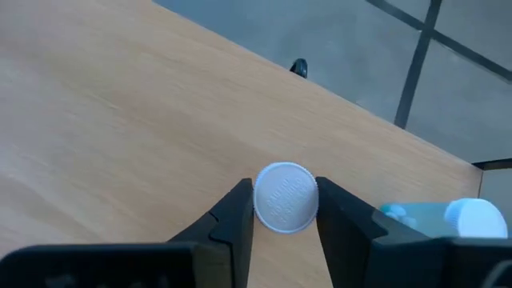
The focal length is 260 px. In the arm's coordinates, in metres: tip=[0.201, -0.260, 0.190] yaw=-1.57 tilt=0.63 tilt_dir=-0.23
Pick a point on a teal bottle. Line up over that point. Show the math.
Teal bottle: pixel (448, 218)
Going straight down, the gripper lands at: (286, 188)
Offset right in the picture ~ 0.078 m
Offset up in the picture ~ -0.012 m
Picture right, in the arm's axes = (cos(yaw), sin(yaw)) = (cos(-1.57), sin(-1.57)) = (0.001, -1.000)
Picture up, in the arm's axes = (-sin(yaw), cos(yaw)) = (1.000, 0.001)
Move = offset right * picture right + offset up * picture up = 0.078 * (0.001, -1.000) + (-0.012) * (1.000, 0.001) = (-0.012, -0.078) m
Goal = tip + move = (0.201, -0.260) + (-0.012, -0.078) = (0.189, -0.338) m
Distance to move = sqrt((-0.012)**2 + (-0.078)**2) = 0.079 m
Lined up to begin with (within 0.02 m)? 0.079 >= 0.02, so no
